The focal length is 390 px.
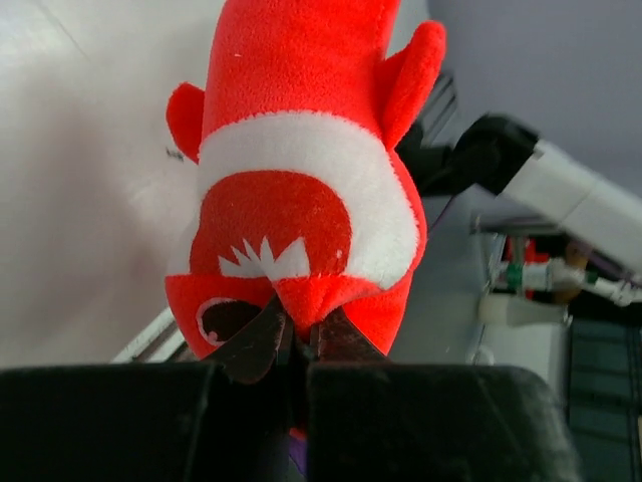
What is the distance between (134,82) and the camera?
0.666ft

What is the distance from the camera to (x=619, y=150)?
62.7cm

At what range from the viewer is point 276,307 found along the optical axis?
11.2 cm

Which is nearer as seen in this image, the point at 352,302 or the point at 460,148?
the point at 352,302

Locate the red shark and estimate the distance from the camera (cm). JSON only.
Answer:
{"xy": [301, 100], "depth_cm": 11.7}

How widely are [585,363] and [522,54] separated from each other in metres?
2.43

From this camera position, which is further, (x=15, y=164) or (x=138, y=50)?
(x=138, y=50)

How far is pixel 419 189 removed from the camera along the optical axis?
45.7cm

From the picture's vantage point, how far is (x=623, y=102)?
23.09 inches

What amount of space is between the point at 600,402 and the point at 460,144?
254.5 centimetres

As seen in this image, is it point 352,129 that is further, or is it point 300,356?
point 352,129

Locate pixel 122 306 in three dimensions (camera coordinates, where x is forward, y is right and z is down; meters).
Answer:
(0.201, -0.104, 0.031)

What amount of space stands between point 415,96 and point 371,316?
0.07 m

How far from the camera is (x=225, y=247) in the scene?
118 mm

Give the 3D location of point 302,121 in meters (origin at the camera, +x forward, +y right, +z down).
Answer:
(0.116, -0.006, -0.037)

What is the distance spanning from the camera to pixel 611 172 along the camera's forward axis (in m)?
0.66

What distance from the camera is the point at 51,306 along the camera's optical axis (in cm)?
17.4

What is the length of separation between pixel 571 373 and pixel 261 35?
9.432 ft
